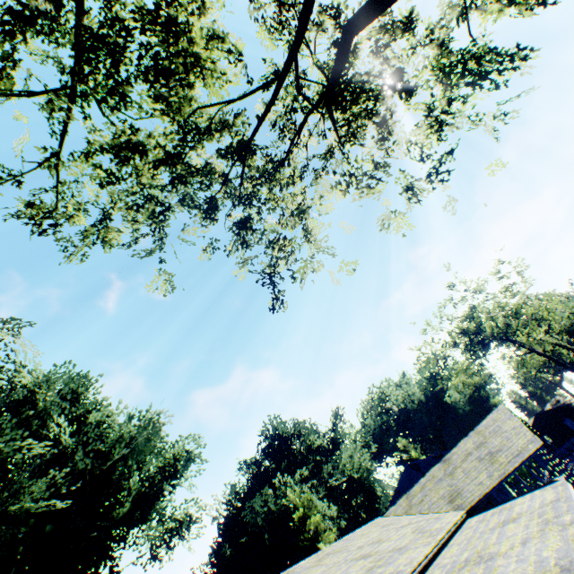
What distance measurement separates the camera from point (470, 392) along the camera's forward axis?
243ft

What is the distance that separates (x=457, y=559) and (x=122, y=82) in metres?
15.6

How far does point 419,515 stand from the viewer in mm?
14727

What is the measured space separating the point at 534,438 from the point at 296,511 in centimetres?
3108

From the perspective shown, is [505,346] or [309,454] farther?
[505,346]

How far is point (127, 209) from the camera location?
29.7 feet

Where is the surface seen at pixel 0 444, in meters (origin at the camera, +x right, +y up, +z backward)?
(-20.39, -11.20, -20.42)

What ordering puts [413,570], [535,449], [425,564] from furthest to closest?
1. [535,449]
2. [425,564]
3. [413,570]

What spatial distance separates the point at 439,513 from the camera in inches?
531

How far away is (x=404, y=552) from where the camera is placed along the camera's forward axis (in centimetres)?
901

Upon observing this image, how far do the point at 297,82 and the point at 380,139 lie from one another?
11.8 ft

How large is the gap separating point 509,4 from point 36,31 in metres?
9.81

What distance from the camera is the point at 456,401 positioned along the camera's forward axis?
73938 millimetres

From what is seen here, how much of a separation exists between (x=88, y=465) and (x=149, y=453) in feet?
22.2

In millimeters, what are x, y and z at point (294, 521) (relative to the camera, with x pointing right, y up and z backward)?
(872, -26840, -32844)

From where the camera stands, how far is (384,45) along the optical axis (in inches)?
235

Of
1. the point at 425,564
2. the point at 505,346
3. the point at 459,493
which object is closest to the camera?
the point at 425,564

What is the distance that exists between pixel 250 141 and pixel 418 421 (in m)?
85.6

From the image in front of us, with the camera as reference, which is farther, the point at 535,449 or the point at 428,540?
the point at 535,449

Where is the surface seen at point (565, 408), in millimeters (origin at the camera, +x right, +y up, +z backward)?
(53670, -23421, -55312)

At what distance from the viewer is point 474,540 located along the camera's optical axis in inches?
328

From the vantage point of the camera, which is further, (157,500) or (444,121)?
(157,500)

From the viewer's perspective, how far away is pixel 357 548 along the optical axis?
1179 cm
